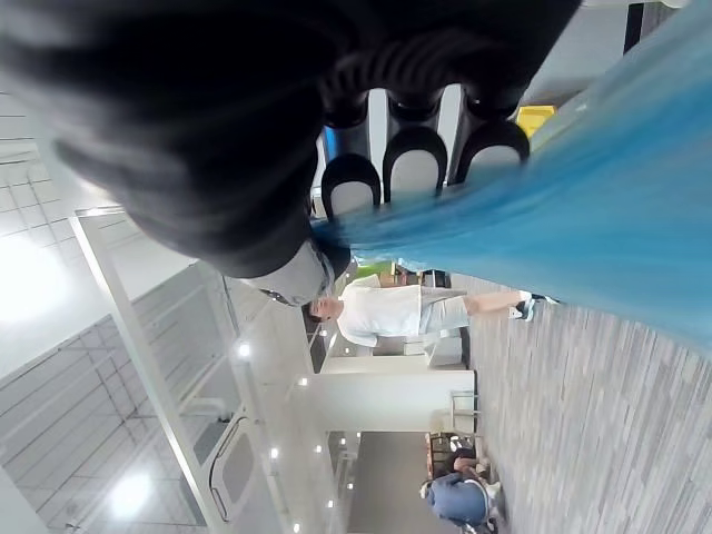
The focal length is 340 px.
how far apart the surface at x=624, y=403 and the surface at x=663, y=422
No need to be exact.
roughly 0.22 metres
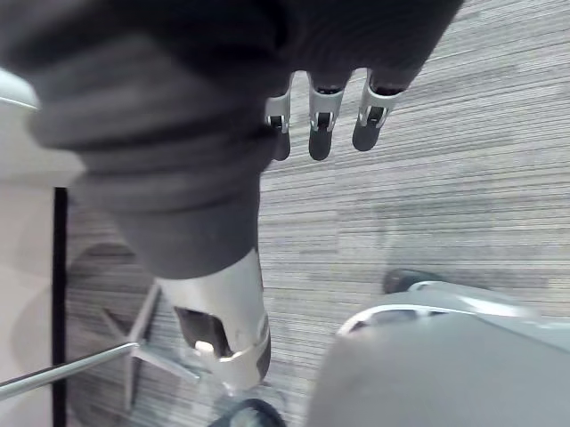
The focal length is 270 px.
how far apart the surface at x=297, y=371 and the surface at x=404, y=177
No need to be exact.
roughly 0.47 metres
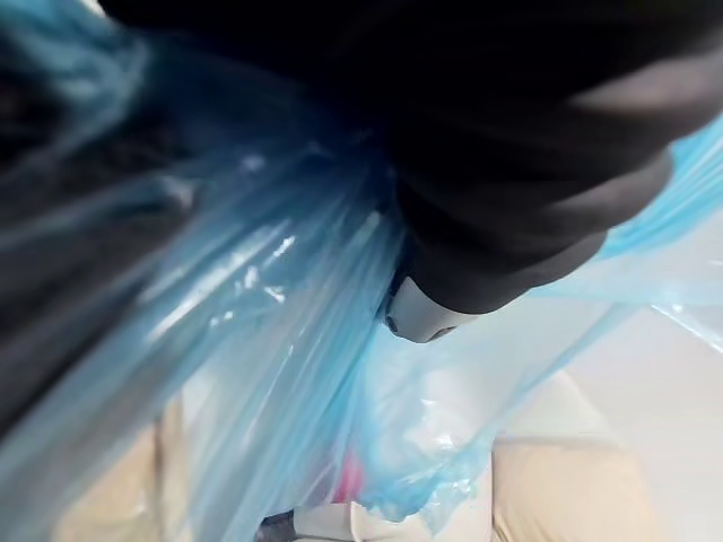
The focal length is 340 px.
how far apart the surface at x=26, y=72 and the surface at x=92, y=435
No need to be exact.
roughly 0.09 metres
